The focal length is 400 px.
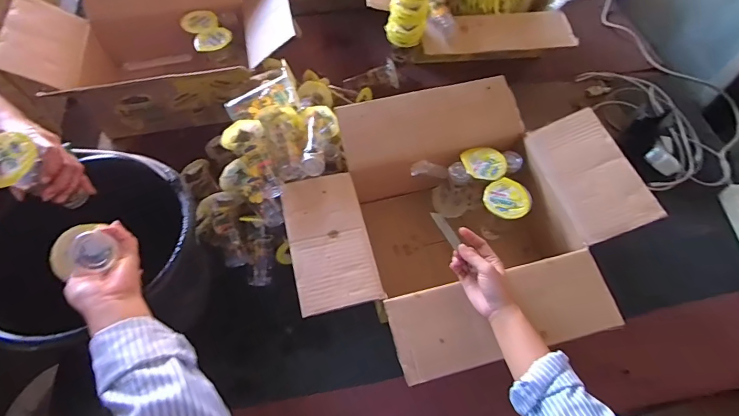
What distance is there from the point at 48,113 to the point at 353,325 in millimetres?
1529

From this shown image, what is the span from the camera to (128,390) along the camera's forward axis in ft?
1.142

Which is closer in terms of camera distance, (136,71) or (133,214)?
(133,214)

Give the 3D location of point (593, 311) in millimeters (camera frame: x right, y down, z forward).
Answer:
(335, 155, 596)

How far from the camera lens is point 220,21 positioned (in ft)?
3.066

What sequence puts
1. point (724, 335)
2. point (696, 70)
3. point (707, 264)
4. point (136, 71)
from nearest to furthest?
1. point (724, 335)
2. point (707, 264)
3. point (136, 71)
4. point (696, 70)

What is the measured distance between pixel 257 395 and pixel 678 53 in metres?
1.384

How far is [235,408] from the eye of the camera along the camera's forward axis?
2.134 ft

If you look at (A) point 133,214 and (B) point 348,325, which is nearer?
(B) point 348,325

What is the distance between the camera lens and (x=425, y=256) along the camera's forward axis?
756 mm

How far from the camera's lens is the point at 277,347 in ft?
2.268

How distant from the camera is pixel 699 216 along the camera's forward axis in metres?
0.844

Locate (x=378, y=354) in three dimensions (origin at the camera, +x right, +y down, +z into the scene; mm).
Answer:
(15, 254, 692)

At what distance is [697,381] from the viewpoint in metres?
0.716

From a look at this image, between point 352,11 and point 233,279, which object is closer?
point 233,279

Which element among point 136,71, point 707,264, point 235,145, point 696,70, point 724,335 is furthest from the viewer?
point 696,70

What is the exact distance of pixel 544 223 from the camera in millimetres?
735

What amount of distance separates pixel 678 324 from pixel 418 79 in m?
0.750

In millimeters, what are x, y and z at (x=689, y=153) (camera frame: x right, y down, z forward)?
(734, -124, 915)

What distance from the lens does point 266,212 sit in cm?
67.1

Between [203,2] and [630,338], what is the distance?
3.798 ft

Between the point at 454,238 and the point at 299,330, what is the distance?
1.059 feet

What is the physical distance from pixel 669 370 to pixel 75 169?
1.019 meters
